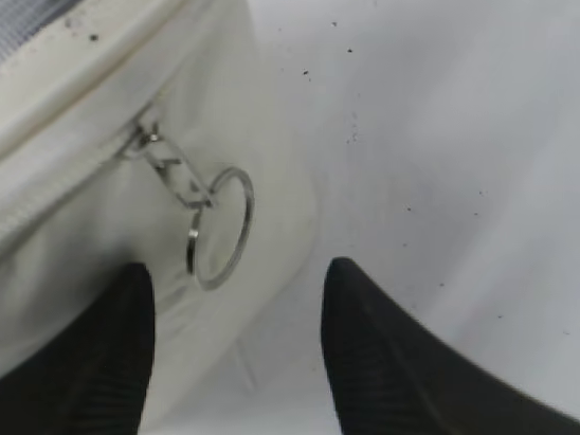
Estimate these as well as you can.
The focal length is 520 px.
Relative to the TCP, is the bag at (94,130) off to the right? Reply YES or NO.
NO

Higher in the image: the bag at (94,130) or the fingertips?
the bag at (94,130)

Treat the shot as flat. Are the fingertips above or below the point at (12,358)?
above

